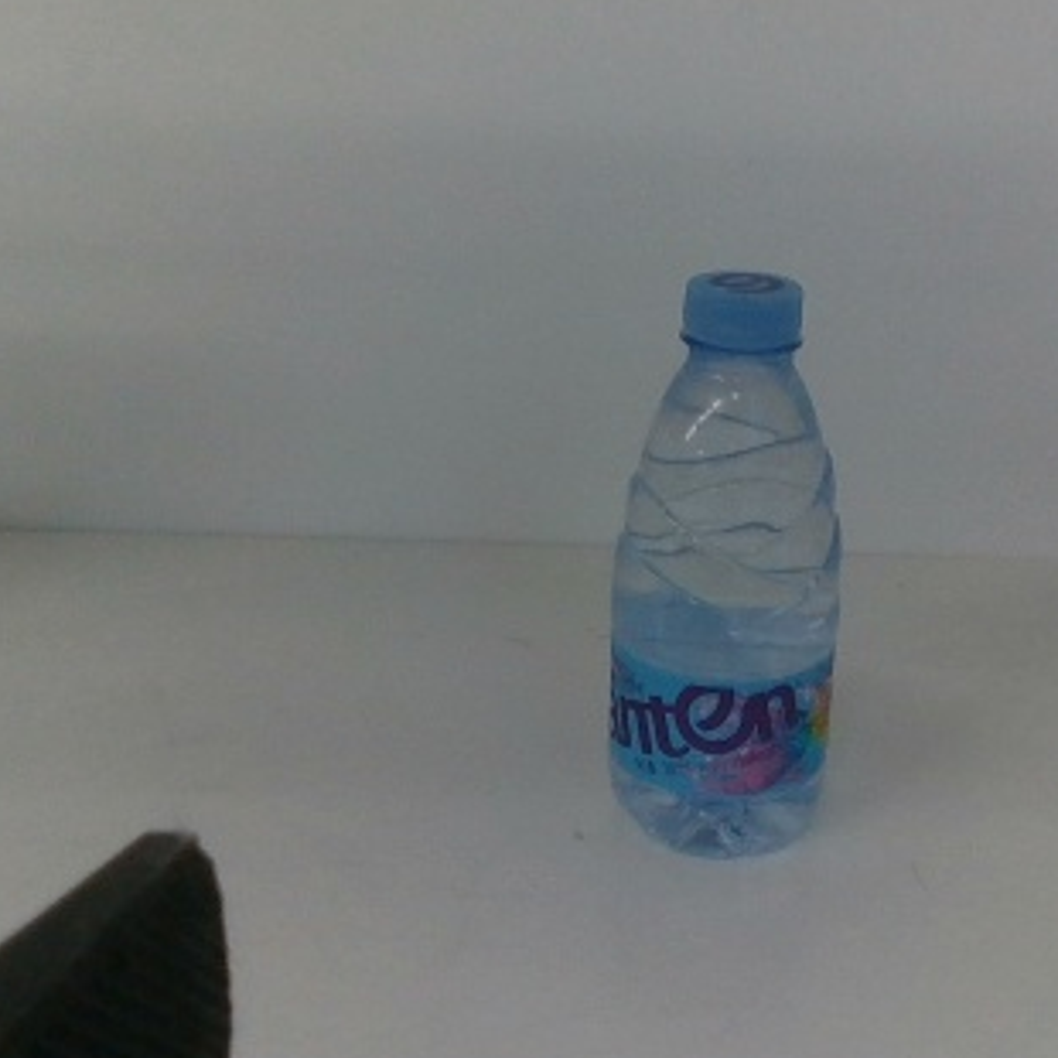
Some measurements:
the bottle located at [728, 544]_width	6.4 centimetres
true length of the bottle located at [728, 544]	16.9 centimetres
